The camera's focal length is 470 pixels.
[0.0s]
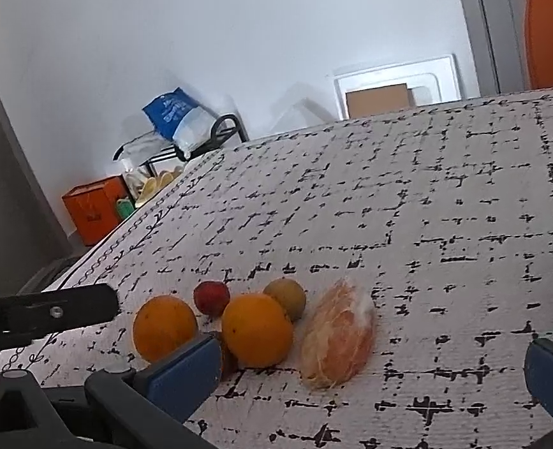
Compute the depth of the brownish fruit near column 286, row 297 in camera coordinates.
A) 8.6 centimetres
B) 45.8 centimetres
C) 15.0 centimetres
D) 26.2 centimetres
D
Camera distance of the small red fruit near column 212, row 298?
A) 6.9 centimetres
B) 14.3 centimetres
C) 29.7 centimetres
C
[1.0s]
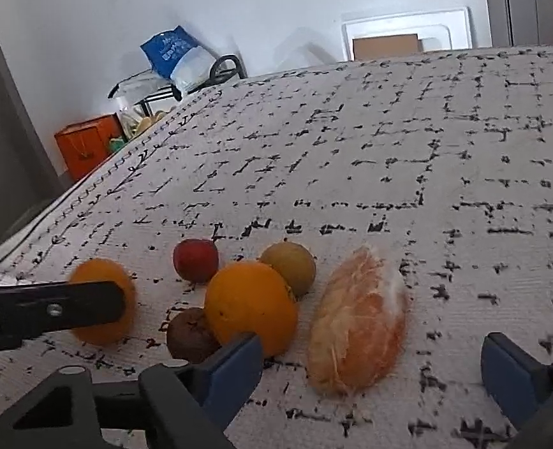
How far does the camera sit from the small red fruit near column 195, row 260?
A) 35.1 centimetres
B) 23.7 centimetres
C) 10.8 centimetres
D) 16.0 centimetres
B
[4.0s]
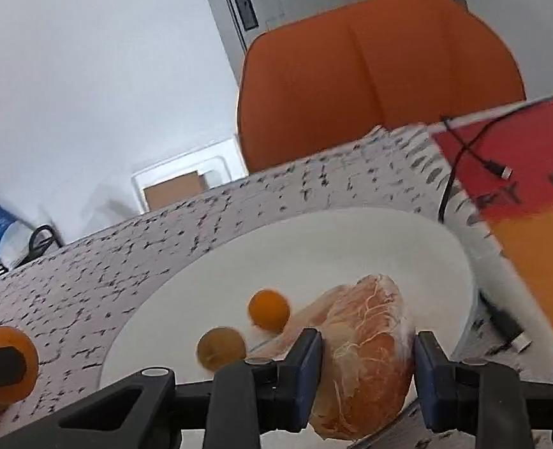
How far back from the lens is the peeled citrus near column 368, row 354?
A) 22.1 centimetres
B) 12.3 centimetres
B
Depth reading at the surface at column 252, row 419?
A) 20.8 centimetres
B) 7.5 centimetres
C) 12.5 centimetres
B
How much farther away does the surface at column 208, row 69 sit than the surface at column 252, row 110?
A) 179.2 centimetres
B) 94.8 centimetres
B
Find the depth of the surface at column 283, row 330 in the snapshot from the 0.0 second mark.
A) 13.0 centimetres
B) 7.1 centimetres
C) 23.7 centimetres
C
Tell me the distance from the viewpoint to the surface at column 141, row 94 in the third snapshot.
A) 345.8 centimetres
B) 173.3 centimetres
B
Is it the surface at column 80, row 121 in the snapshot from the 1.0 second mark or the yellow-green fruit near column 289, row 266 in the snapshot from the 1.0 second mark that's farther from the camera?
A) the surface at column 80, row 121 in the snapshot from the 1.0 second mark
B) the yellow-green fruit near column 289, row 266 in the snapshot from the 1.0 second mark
A
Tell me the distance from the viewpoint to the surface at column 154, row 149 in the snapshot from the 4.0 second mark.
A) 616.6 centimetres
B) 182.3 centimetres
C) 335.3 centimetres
B
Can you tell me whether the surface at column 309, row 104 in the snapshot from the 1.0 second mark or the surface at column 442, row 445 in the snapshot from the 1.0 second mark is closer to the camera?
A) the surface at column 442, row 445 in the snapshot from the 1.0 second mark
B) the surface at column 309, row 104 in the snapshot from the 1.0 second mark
A
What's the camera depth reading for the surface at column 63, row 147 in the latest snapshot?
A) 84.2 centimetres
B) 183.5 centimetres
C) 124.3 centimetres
B
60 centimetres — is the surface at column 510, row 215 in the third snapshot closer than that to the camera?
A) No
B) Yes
B
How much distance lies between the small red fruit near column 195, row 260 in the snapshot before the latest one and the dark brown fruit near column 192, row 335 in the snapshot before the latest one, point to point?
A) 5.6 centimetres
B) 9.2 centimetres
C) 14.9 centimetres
A
